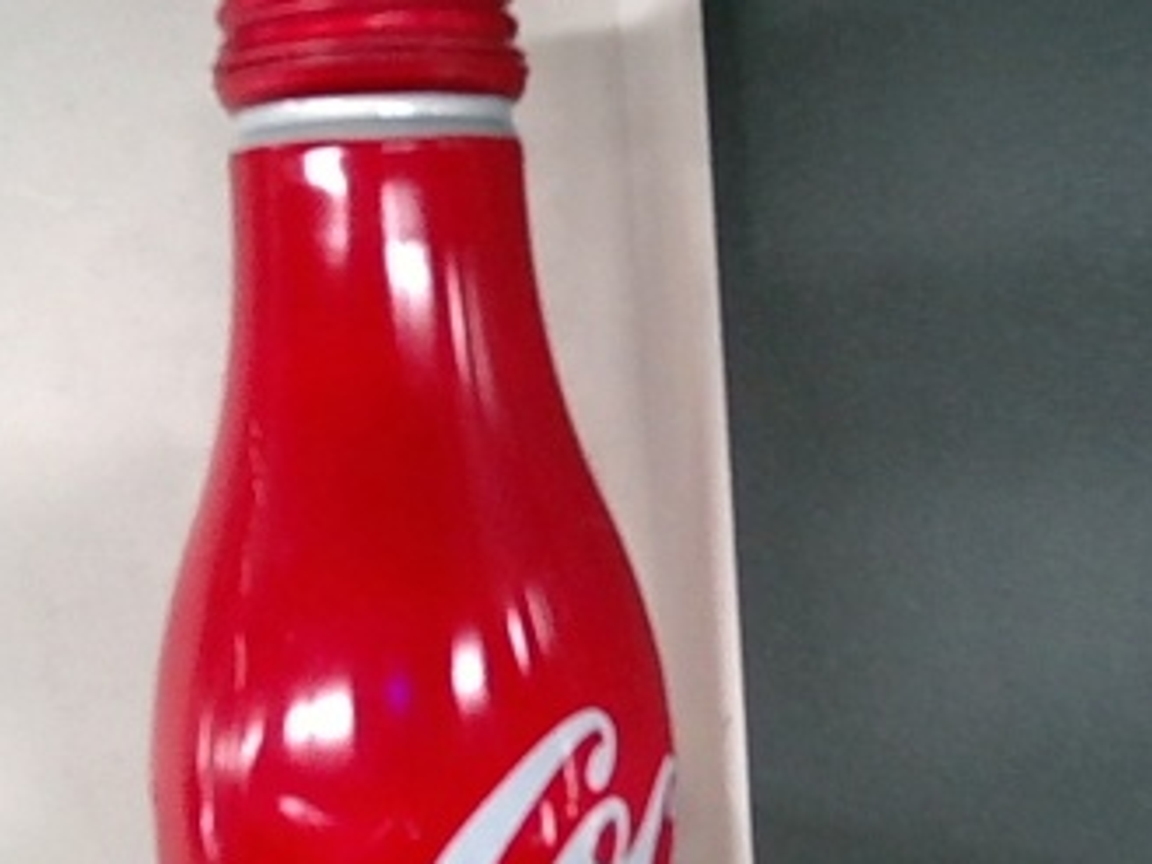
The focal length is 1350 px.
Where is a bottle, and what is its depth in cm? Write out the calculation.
Pixel: (411, 736)
Opposite edges: (171, 613), (639, 591)
Apparent size = √((639 − 171)² + (613 − 591)²) = 469 px
Physical size ≈ 4.2 cm
Distance from the camera = focal length × physical size ÷ apparent size = 1350 × 4.2 ÷ 469 = 12.1 cm
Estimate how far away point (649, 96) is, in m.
0.18
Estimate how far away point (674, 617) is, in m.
0.19
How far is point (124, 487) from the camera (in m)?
0.19
